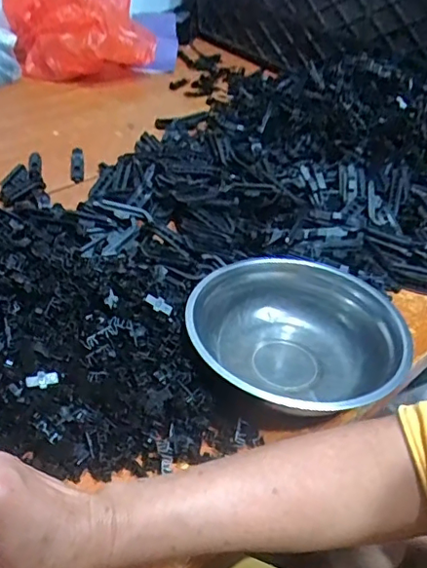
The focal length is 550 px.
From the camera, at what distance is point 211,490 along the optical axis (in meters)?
0.313

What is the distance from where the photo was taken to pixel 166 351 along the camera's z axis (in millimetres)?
498

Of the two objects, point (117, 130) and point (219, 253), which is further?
point (117, 130)

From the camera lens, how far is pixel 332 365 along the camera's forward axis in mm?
565

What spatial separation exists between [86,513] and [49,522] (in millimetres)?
26

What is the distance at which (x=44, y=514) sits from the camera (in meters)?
0.270

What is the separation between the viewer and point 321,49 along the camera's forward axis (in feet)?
3.873

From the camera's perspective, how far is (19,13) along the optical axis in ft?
3.574

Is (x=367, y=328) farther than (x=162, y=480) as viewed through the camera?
Yes

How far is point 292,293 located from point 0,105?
688 millimetres

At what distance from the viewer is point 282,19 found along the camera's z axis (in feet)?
4.158

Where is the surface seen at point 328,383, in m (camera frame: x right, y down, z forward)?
(0.113, 0.100, 0.545)

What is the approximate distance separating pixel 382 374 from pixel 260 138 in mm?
491

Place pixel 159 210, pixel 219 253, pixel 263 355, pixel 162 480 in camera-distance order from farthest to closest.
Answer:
pixel 159 210 > pixel 219 253 > pixel 263 355 > pixel 162 480

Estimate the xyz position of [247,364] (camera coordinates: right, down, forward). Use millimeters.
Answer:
(34, 84, 562)

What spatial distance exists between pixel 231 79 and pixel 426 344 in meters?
0.774

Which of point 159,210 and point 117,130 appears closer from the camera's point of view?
point 159,210

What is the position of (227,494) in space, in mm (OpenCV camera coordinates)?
(9, 125, 314)

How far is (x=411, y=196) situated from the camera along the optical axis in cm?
81.2

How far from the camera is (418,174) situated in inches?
34.32

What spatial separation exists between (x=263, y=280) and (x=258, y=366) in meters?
0.096

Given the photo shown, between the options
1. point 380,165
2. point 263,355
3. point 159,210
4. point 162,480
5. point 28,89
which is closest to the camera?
point 162,480

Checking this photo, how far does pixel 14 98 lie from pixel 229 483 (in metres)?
0.910
